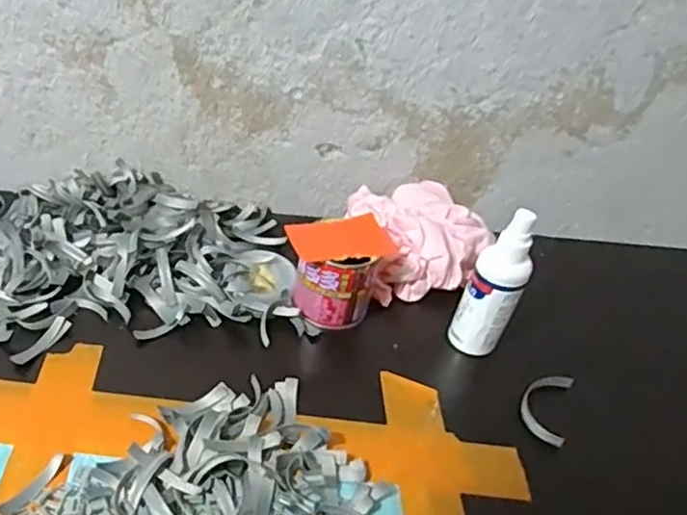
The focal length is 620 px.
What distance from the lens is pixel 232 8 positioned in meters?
0.536

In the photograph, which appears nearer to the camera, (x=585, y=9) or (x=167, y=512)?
(x=167, y=512)

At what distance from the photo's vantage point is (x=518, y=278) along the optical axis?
1.627ft

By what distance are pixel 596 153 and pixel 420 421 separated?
33.2cm

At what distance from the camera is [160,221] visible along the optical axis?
22.01 inches

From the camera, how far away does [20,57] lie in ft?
1.772

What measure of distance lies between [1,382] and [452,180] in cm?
45.6

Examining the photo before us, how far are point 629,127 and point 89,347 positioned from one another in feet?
1.717

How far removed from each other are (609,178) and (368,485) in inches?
16.44

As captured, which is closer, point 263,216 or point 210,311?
point 210,311

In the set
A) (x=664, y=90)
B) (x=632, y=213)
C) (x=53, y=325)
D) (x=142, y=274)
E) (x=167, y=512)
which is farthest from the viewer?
(x=632, y=213)

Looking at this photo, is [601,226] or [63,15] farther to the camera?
[601,226]

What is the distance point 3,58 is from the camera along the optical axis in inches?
21.20

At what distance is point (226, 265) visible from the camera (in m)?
0.553

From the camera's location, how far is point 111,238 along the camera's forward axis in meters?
0.527

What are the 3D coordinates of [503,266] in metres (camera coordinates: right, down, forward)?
(0.113, 0.009, 0.491)

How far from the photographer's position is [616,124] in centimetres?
63.7

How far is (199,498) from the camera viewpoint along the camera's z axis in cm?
37.9

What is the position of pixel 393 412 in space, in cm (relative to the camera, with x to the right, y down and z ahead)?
(3.5, 11.9, 47.9)

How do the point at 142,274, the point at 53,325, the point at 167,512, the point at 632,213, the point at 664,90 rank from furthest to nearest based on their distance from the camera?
the point at 632,213 → the point at 664,90 → the point at 142,274 → the point at 53,325 → the point at 167,512

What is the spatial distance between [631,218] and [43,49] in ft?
1.969

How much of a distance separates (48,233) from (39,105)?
0.129 m

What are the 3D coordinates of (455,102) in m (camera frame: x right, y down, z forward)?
(0.095, -0.138, 0.606)
